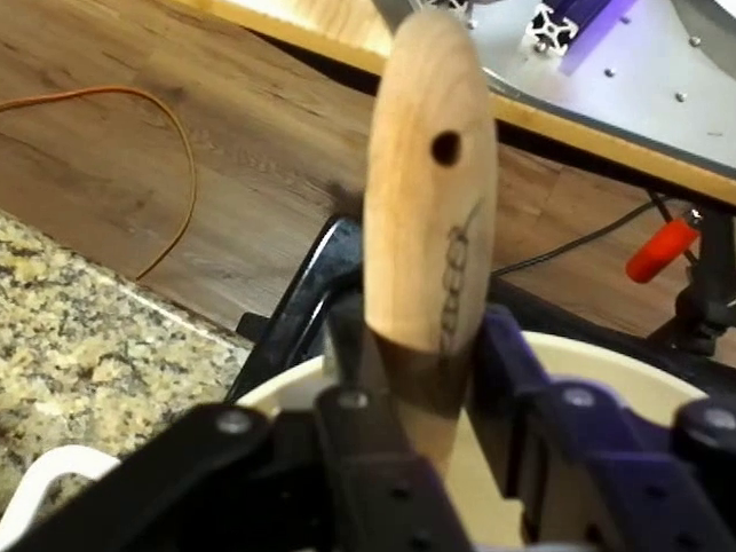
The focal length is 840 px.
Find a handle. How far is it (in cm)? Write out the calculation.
Pixel: (432, 135)
Endpoints: (364, 235), (490, 245)
Span in the image = √((490 - 364)² + (245 - 235)²) = 126 px
Physical span ≈ 2.2 cm
Depth = focal length × physical span / span in the image = 840 × 2.2 / 126 = 14.7 cm
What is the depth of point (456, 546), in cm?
8.8
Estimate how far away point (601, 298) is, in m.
1.412
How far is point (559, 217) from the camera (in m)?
1.469
